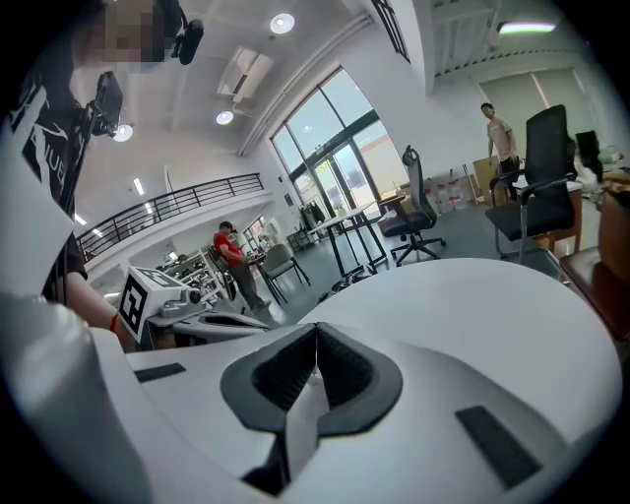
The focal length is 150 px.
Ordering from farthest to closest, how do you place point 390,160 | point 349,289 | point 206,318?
point 390,160
point 349,289
point 206,318

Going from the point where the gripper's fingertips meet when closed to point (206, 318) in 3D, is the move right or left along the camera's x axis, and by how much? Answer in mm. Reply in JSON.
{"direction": "left", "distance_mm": 139}

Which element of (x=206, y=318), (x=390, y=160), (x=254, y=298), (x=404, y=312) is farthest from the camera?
(x=390, y=160)

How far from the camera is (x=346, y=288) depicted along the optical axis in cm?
37.6

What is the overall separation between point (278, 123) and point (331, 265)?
17.056 feet

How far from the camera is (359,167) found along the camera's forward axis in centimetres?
375.0

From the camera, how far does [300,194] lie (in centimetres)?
518.8

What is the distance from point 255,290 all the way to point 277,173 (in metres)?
4.513

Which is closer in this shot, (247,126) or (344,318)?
(344,318)

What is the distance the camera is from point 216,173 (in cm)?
436.6

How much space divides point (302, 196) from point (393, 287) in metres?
5.312

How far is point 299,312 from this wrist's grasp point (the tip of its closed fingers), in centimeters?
169.7

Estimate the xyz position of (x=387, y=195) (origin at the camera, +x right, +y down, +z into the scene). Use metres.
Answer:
(1.890, -1.456, 3.653)

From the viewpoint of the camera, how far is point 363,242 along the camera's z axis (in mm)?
1582

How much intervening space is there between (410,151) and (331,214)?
3679 mm

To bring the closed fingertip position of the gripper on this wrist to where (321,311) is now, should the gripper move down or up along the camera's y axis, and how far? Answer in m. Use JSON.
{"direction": "down", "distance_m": 0.093}

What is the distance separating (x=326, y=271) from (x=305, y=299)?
0.754 meters

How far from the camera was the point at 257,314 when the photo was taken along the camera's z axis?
201.7 centimetres

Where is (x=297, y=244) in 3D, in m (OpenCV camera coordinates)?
(-0.716, -0.181, 5.487)

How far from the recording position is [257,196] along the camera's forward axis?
5306 millimetres

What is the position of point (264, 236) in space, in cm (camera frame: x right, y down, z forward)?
(-85.0, -20.6, 231.5)

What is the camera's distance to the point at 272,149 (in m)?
4.828

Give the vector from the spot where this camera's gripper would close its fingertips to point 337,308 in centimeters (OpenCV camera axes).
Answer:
(5.3, 8.1, 21.5)

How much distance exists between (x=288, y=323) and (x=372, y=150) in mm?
4298

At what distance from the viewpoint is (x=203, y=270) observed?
3.689 meters

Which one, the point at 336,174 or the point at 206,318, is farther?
the point at 336,174

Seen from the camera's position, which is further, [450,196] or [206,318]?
[450,196]
